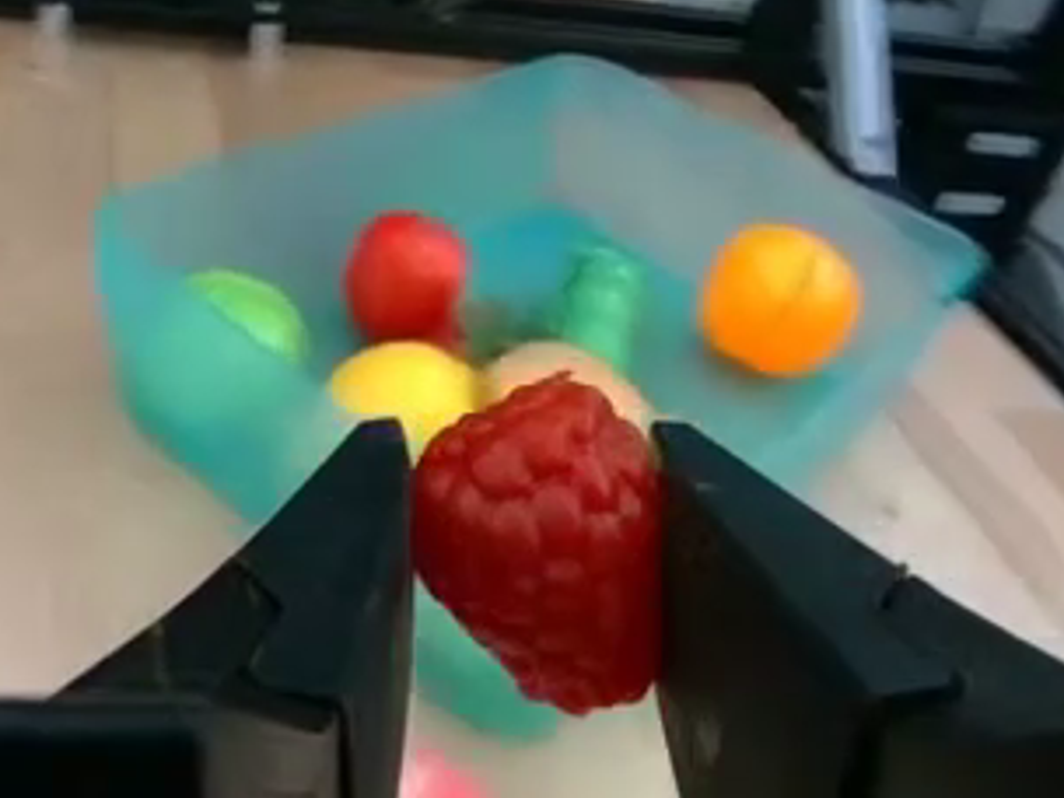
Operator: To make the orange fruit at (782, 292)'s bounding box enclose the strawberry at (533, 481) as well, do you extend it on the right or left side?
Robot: left
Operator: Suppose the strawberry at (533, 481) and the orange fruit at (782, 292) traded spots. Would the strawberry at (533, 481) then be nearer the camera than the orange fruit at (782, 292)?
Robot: no
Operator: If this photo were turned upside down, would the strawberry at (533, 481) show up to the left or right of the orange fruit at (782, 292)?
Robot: right
